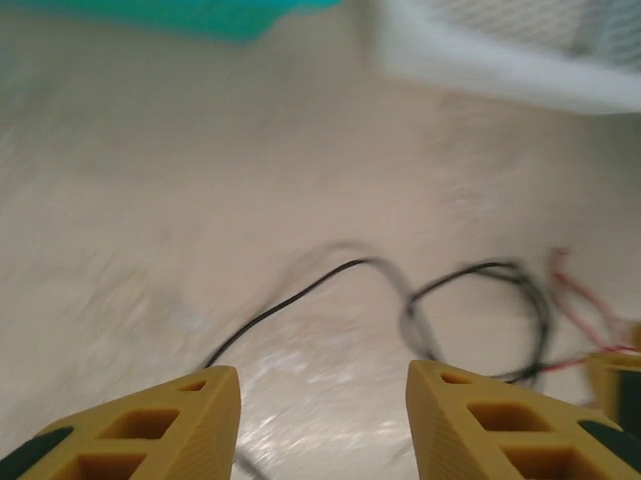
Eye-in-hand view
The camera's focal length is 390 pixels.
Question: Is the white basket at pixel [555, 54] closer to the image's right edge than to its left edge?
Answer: Yes

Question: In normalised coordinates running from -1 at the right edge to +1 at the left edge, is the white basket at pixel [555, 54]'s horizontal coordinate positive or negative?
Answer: Negative

